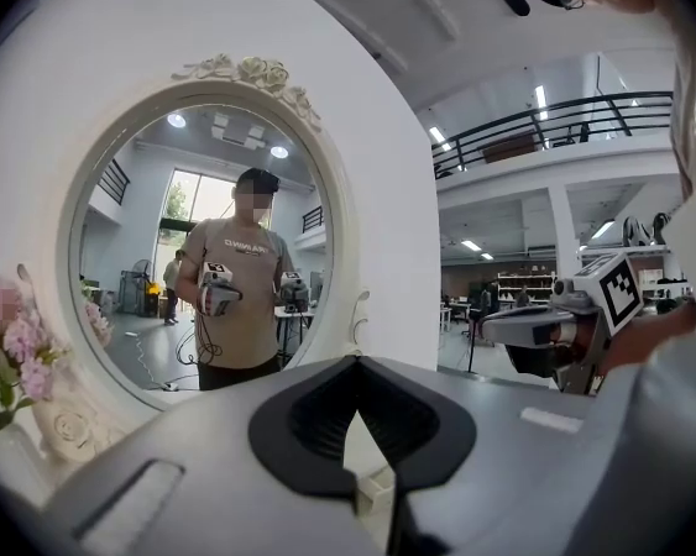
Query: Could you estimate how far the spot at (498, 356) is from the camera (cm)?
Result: 276.9 cm
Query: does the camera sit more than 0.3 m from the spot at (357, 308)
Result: Yes
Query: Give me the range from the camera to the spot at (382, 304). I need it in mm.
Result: 464 mm
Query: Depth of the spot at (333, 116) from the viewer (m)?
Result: 0.348 m
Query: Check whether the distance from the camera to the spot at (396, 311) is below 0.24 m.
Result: No
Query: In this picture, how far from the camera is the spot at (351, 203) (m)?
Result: 0.363 m
